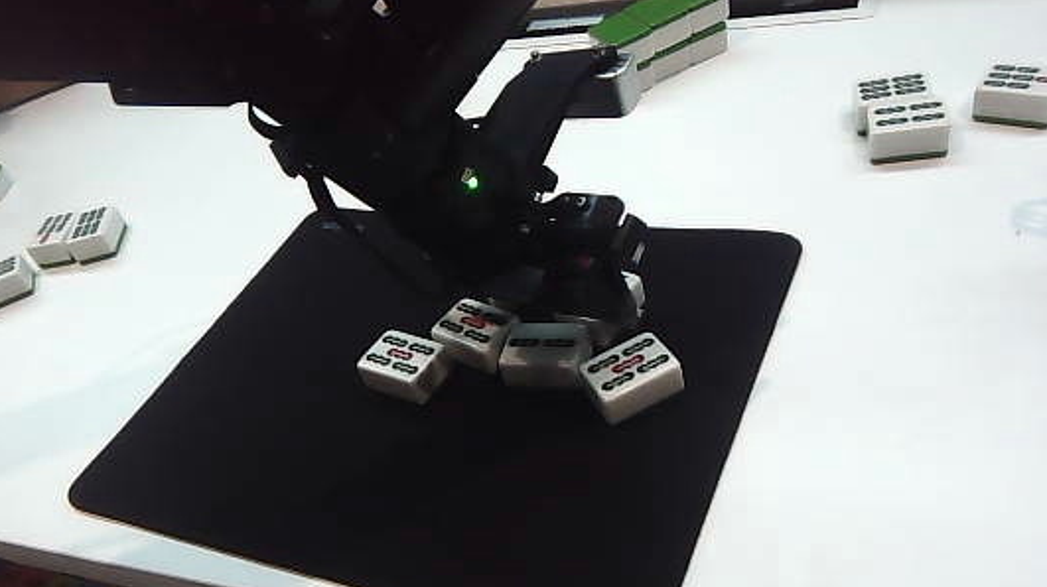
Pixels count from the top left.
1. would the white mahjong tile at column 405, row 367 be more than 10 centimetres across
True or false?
False.
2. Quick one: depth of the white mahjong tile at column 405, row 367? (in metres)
0.50 metres.
